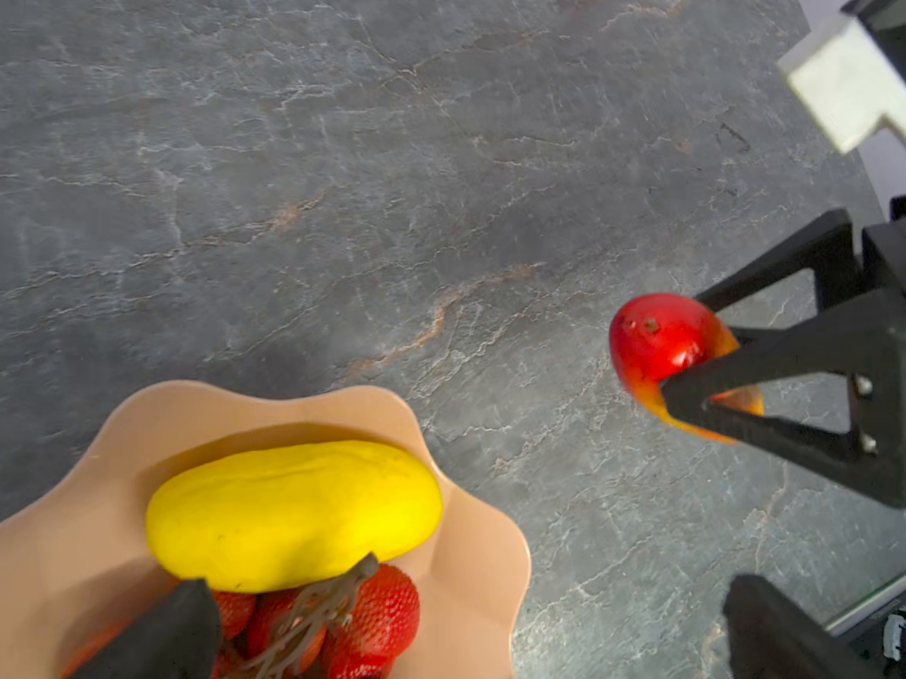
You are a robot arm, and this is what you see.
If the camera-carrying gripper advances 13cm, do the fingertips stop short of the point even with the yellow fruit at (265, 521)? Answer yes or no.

No

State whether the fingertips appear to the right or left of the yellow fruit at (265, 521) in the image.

Right

